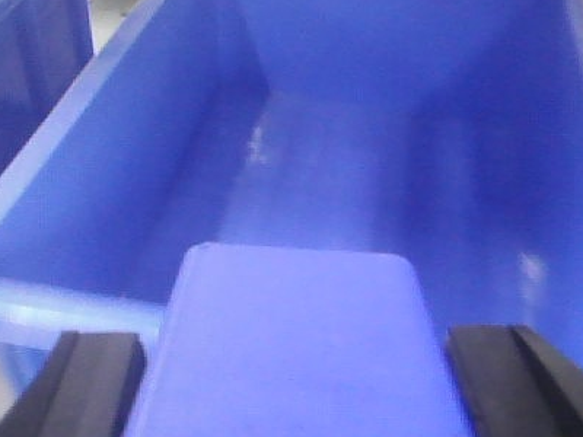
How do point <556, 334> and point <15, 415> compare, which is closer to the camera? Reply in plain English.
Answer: Comparing point <556, 334> with point <15, 415>, the nearer to the camera is point <15, 415>.
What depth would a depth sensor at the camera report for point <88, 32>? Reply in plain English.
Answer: The depth of point <88, 32> is 770 millimeters.
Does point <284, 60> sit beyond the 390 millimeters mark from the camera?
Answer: yes
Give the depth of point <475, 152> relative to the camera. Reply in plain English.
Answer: The distance from the camera to point <475, 152> is 699 millimeters.
